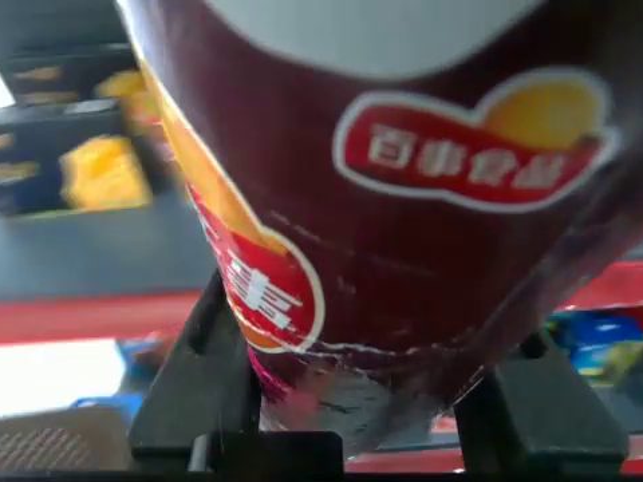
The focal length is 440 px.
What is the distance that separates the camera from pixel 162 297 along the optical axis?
0.38 m

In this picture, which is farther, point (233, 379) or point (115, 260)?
point (115, 260)

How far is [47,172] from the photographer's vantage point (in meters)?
0.43

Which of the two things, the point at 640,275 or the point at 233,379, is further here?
the point at 640,275

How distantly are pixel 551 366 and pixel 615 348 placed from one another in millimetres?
749

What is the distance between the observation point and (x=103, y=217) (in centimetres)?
44.2

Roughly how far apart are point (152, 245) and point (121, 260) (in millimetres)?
30

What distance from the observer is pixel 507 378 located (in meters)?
0.08

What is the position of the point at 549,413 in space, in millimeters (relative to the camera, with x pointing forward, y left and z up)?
(70, -37, -28)

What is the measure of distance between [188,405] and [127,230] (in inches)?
15.64

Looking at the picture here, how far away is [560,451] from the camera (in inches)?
2.55

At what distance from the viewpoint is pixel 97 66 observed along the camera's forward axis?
0.52 meters

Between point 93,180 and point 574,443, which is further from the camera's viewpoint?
point 93,180

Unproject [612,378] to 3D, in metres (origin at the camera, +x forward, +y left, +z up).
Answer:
(0.740, -0.491, -0.232)

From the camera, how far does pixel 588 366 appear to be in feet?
2.31

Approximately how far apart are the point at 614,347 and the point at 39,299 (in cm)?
77.2

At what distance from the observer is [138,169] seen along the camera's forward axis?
44.1 centimetres
